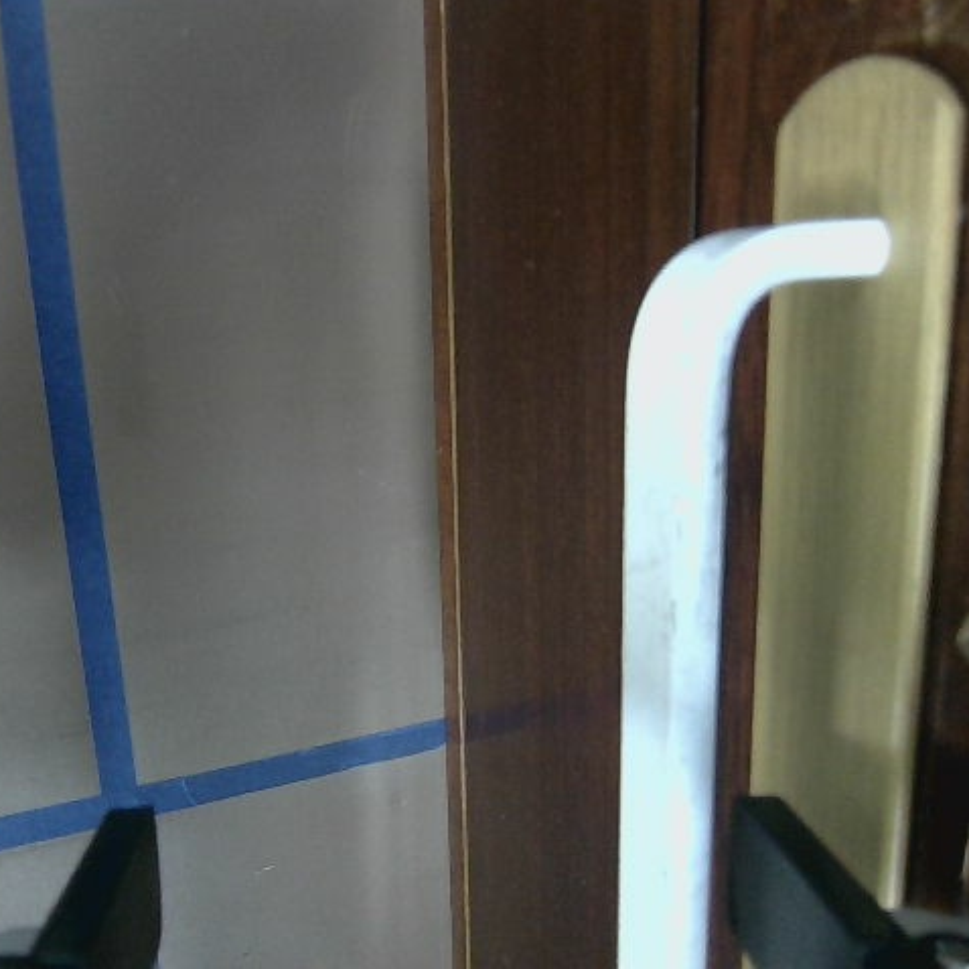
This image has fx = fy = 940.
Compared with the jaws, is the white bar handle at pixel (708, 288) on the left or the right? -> right
